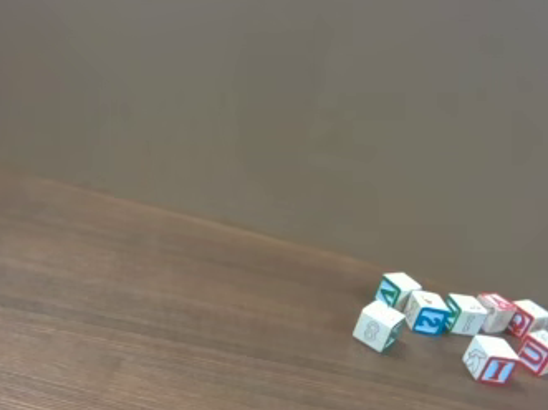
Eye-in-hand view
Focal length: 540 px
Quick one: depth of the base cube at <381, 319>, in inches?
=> around 18.3 in
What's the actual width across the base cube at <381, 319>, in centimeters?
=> around 3.5 cm
